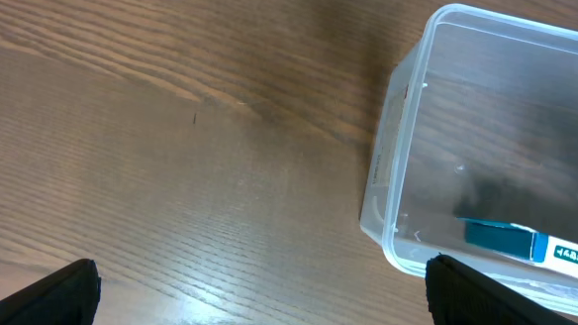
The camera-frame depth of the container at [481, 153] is 310 mm.
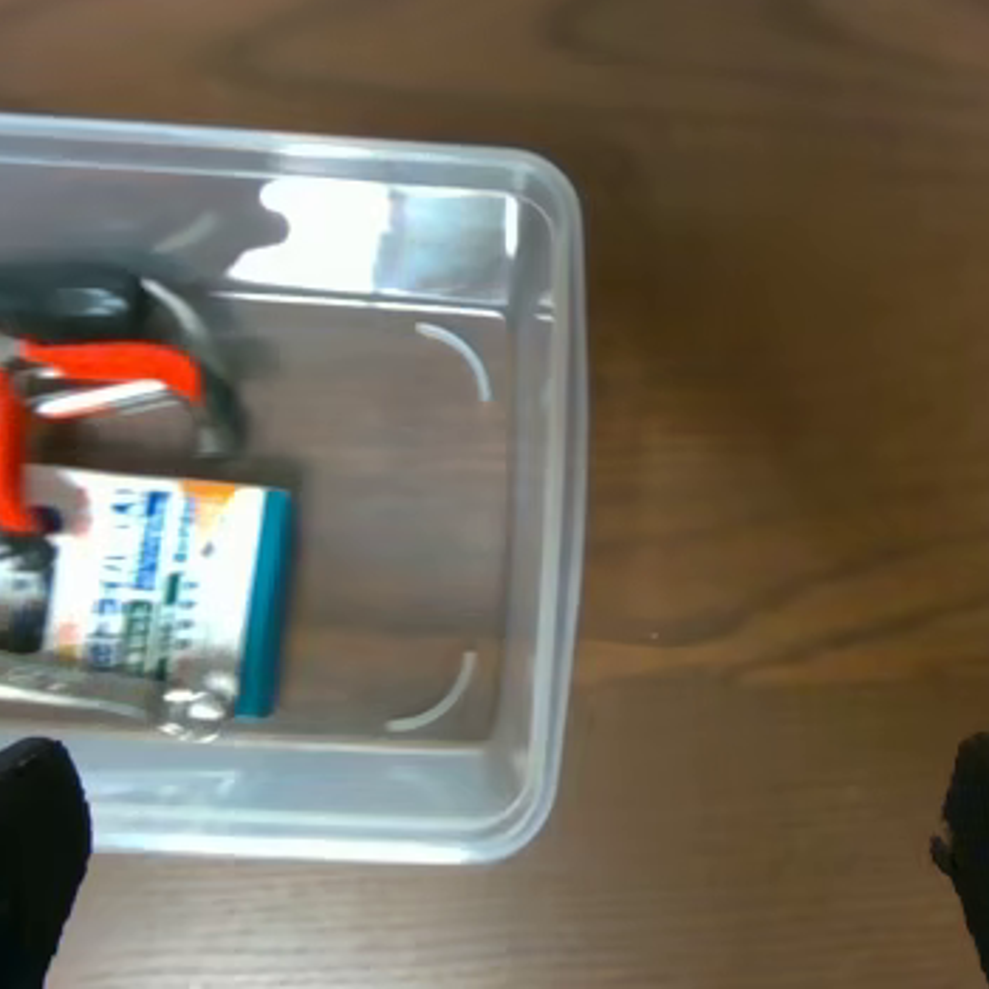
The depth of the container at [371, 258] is 313 mm.
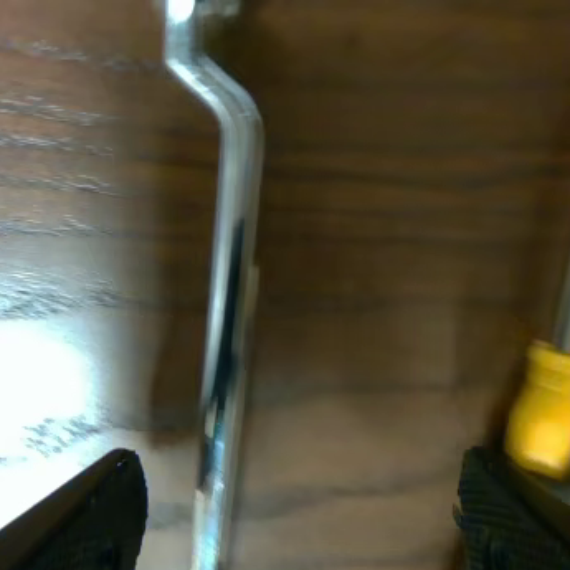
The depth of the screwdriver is 101 mm.
